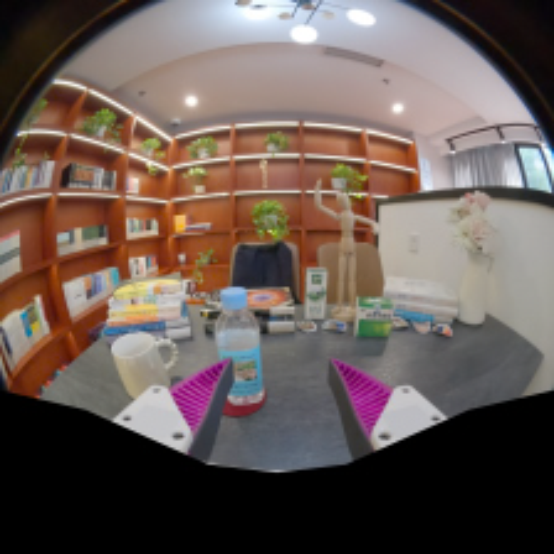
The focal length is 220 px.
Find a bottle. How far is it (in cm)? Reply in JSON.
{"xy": [238, 332], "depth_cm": 22.9}
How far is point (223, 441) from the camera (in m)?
0.20
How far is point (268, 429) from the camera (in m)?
0.23
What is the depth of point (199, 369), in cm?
34.9
